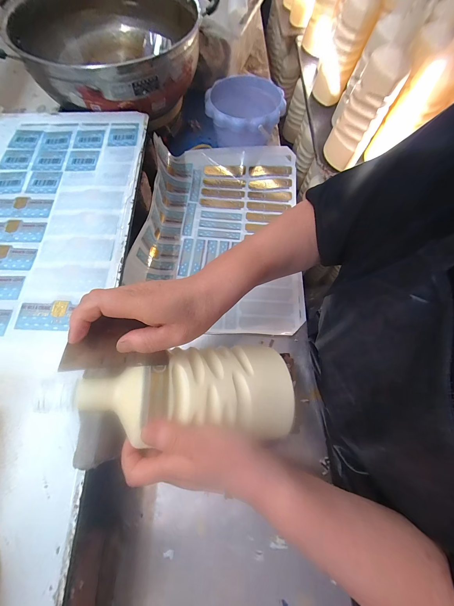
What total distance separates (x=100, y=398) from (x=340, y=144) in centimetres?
60.7

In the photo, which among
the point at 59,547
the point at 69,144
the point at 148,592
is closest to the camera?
the point at 59,547

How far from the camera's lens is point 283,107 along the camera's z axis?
48.7 centimetres

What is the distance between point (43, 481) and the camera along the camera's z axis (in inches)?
9.52

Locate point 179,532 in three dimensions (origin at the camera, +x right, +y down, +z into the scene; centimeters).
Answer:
(-6.1, 30.0, 32.5)

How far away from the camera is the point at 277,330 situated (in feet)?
1.395

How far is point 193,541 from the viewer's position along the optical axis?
0.321 metres

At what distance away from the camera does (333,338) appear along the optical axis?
0.285m

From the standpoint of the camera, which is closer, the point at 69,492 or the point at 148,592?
the point at 69,492

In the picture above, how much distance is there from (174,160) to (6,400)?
1.739 feet

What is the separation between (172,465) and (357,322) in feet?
0.742

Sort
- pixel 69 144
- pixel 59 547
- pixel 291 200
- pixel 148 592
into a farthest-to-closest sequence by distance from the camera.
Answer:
pixel 291 200 → pixel 69 144 → pixel 148 592 → pixel 59 547

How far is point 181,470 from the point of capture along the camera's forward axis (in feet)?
0.722

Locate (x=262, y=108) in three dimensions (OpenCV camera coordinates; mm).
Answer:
(78, -424, 543)

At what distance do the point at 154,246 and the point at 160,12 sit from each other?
0.532m

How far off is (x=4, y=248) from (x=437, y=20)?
0.725 meters

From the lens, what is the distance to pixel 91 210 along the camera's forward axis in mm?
354

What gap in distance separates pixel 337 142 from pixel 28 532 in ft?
2.405

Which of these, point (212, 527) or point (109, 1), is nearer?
point (212, 527)

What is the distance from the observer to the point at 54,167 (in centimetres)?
38.4

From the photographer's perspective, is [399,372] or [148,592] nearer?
[399,372]

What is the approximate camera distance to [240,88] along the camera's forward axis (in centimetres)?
51.2

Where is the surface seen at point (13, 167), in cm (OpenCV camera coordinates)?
(-33.0, -20.9, 38.4)
